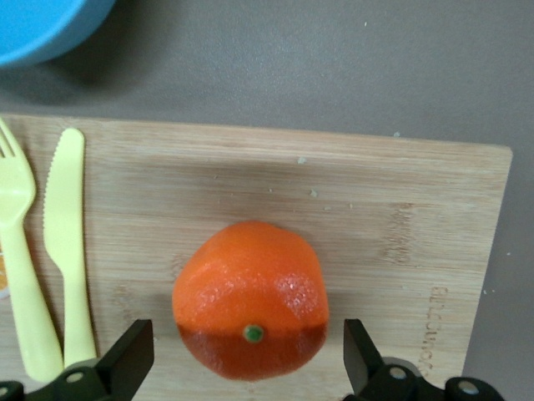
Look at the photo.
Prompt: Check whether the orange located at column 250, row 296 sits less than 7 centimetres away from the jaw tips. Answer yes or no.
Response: yes

